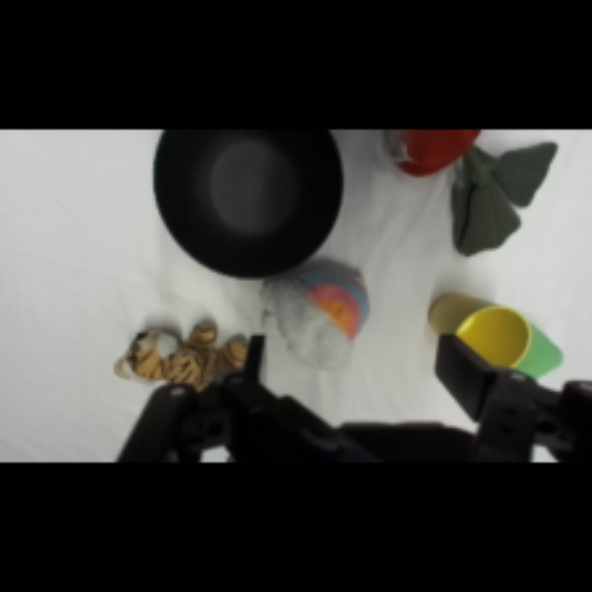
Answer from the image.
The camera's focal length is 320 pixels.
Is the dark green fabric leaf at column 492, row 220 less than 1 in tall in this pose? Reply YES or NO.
NO
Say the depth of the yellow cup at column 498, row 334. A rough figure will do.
14 in, roughly.
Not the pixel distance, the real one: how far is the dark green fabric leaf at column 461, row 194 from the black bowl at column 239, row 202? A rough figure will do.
Somewhere around 9 in.
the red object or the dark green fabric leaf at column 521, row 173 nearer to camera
Going with the red object.
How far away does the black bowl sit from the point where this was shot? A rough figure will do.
Roughly 14 in.
